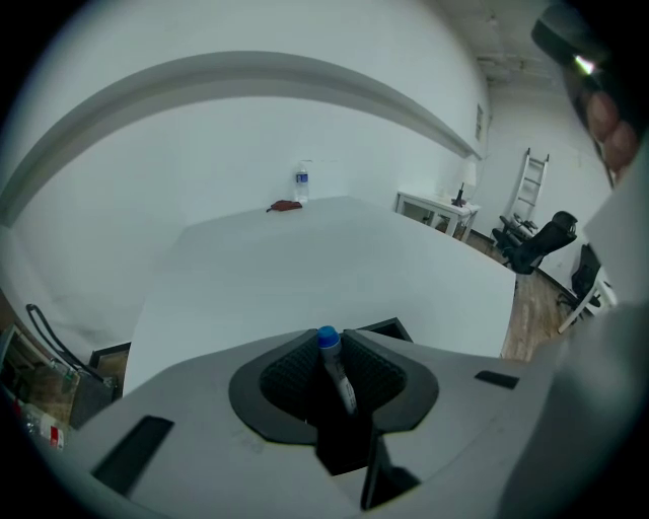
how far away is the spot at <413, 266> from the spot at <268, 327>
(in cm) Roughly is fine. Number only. 33
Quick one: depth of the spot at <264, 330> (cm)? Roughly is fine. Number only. 20
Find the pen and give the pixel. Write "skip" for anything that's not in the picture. <338, 377>
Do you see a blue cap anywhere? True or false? true
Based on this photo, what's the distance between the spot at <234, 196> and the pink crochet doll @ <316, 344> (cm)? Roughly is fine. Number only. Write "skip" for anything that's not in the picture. skip
